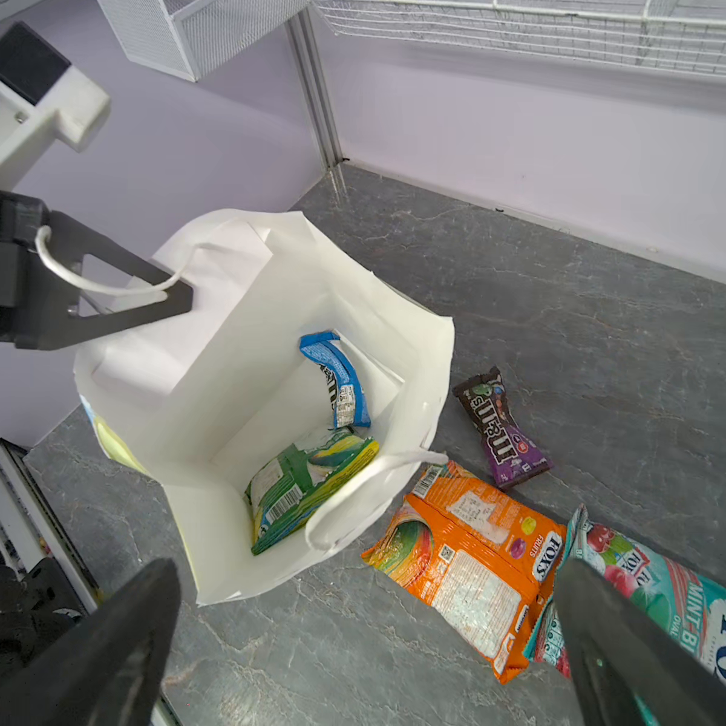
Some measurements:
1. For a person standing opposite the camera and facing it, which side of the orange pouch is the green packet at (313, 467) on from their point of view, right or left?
right
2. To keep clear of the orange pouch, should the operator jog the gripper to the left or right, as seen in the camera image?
left
